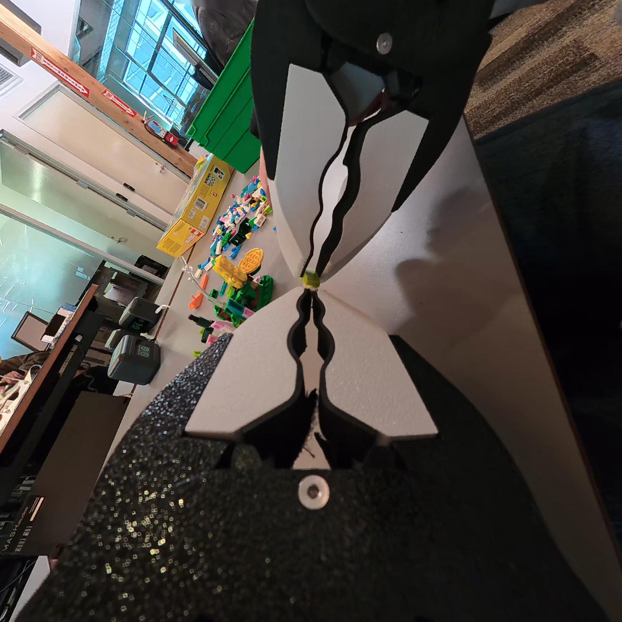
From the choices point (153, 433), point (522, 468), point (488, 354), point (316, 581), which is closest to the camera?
point (316, 581)

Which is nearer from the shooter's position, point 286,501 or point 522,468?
point 286,501

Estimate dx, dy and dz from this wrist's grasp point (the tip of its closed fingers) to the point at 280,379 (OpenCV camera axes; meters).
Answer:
(-0.010, 0.030, -0.066)

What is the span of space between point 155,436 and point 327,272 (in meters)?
0.11

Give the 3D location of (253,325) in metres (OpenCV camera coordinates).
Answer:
(-0.022, 0.006, 0.100)

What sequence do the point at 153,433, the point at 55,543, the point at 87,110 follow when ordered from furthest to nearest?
the point at 87,110
the point at 55,543
the point at 153,433

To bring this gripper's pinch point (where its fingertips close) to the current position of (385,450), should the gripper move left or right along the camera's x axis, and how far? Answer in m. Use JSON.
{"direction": "right", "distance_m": 0.016}

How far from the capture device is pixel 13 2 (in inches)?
124.95

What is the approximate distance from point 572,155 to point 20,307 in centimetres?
434.9

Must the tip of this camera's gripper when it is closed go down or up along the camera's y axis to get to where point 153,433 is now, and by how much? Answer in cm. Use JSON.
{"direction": "down", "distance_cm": 3.9}

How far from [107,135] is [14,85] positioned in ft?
3.16

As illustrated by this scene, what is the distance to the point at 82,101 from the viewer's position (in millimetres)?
3914

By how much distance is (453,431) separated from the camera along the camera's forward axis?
0.06 m

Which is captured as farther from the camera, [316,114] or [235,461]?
[316,114]

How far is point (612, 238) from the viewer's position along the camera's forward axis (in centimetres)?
20.6

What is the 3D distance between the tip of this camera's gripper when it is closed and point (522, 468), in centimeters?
11.0

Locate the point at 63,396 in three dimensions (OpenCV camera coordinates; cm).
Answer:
(-126.9, 43.9, 134.1)

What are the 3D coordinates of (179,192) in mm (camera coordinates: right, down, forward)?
(-2367, -2129, 4692)

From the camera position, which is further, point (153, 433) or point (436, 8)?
point (436, 8)

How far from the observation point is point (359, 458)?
0.236ft

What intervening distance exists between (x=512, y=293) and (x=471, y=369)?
1.49 inches

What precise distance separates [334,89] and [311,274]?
8.4cm

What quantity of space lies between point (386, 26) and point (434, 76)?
0.03 meters

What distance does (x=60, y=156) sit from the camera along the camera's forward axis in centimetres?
348.4

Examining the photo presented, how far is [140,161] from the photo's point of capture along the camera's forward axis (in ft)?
14.19

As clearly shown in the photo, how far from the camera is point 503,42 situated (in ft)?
4.11

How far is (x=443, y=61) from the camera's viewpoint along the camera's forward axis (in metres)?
0.10
